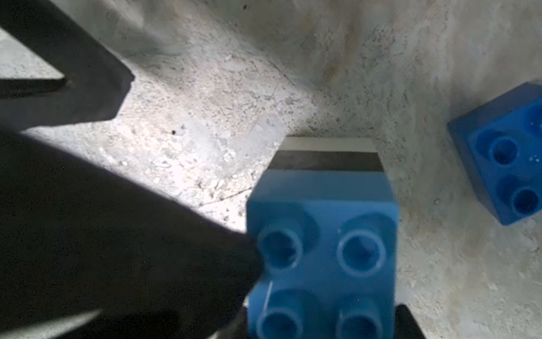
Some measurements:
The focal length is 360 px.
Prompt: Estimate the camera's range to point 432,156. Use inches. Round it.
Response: Close to 5 inches.

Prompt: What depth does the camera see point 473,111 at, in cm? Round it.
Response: Around 12 centimeters.

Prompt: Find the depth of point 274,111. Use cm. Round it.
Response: 13 centimeters.

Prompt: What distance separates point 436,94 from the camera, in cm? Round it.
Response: I'd estimate 12 centimeters.

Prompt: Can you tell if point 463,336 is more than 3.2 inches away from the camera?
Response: Yes

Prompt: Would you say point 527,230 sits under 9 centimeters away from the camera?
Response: No

